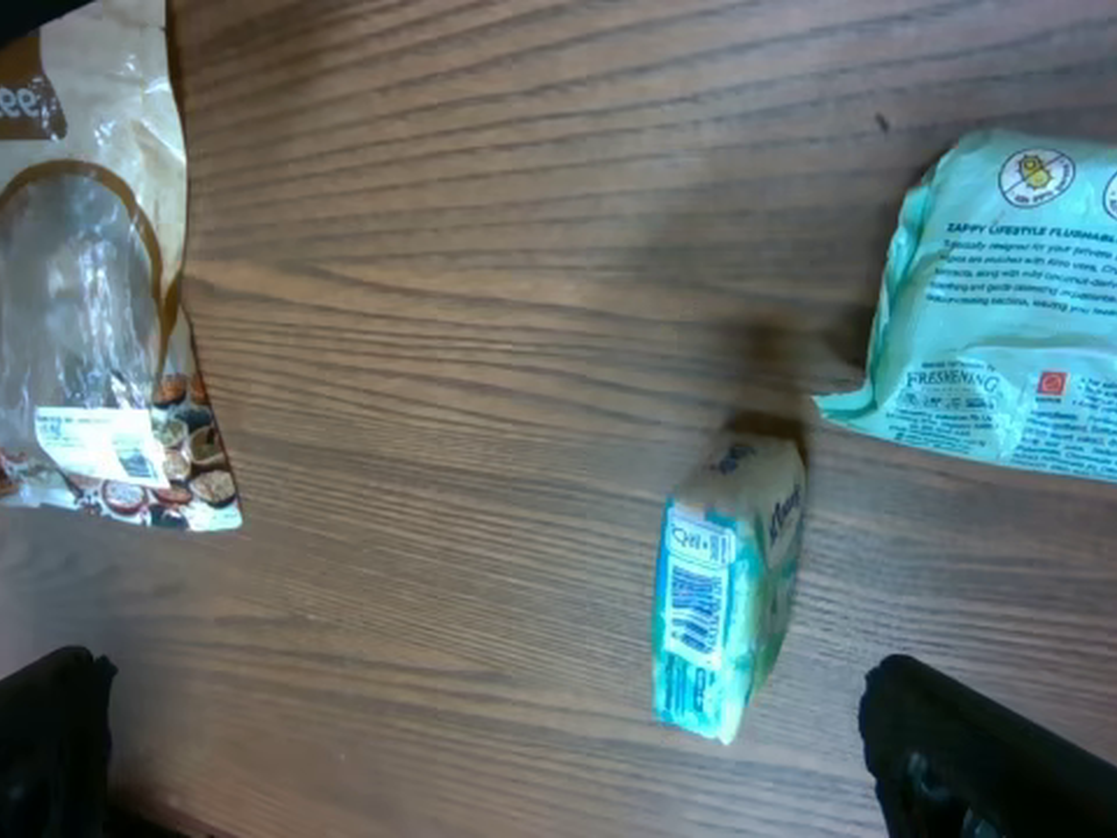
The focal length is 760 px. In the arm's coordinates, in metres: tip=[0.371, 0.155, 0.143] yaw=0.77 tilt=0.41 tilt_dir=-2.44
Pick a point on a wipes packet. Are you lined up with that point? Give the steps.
Wipes packet: pixel (1062, 350)
Spot straight below the gripper: (711, 353)
Gap right in the image ≈ 0.077 m
Gap up in the image ≈ 0.020 m
Image right, in the arm's axes = (cos(yaw), sin(yaw)) = (cos(0.77), sin(0.77)) = (0.718, 0.696)
Image up, in the arm's axes = (-sin(yaw), cos(yaw)) = (-0.696, 0.718)
Move = gap right × image right + gap up × image up = 0.077 × (0.718, 0.696) + 0.020 × (-0.696, 0.718) = (0.041, 0.068) m
Goal = tip + move = (0.371, 0.155) + (0.041, 0.068) = (0.412, 0.223) m
Length of the move = √(0.041² + 0.068²) = 0.079 m
Lined up (within 0.02 m)? 0.079 ≥ 0.02, so no
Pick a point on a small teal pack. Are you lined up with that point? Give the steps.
Small teal pack: pixel (731, 520)
Spot straight below the gripper: (711, 353)
Gap right in the image ≈ 0.017 m
Gap up in the image ≈ -0.024 m
Image right, in the arm's axes = (cos(yaw), sin(yaw)) = (cos(0.77), sin(0.77)) = (0.718, 0.696)
Image up, in the arm's axes = (-sin(yaw), cos(yaw)) = (-0.696, 0.718)
Move = gap right × image right + gap up × image up = 0.017 × (0.718, 0.696) + (-0.024) × (-0.696, 0.718) = (0.029, -0.005) m
Goal = tip + move = (0.371, 0.155) + (0.029, -0.005) = (0.400, 0.150) m
Length of the move = √(0.029² + (-0.005)²) = 0.029 m
Lined up (within 0.02 m)? 0.029 ≥ 0.02, so no
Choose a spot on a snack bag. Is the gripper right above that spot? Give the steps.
Snack bag: pixel (24, 150)
Spot straight below the gripper: (711, 353)
Gap right in the image ≈ -0.253 m
Gap up in the image ≈ 0.051 m
Image right, in the arm's axes = (cos(yaw), sin(yaw)) = (cos(0.77), sin(0.77)) = (0.718, 0.696)
Image up, in the arm's axes = (-sin(yaw), cos(yaw)) = (-0.696, 0.718)
Move = gap right × image right + gap up × image up = -0.253 × (0.718, 0.696) + 0.051 × (-0.696, 0.718) = (-0.217, -0.139) m
Goal = tip + move = (0.371, 0.155) + (-0.217, -0.139) = (0.154, 0.016) m
Length of the move = √((-0.217)² + (-0.139)²) = 0.258 m
Lined up (within 0.02 m)? 0.258 ≥ 0.02, so no
